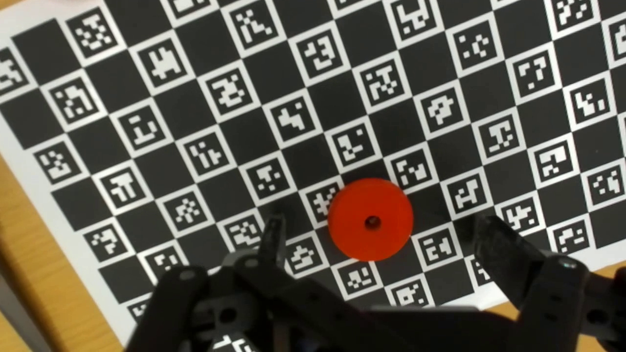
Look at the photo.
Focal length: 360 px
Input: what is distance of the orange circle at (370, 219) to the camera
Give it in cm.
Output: about 15.9 cm
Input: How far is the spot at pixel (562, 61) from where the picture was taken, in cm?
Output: about 14.7 cm
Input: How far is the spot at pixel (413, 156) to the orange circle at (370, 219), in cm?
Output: about 3.3 cm
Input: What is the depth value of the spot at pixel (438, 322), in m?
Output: about 0.091 m
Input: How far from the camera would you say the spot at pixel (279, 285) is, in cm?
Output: about 10.0 cm
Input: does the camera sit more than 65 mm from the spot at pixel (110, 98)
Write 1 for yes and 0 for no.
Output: 1
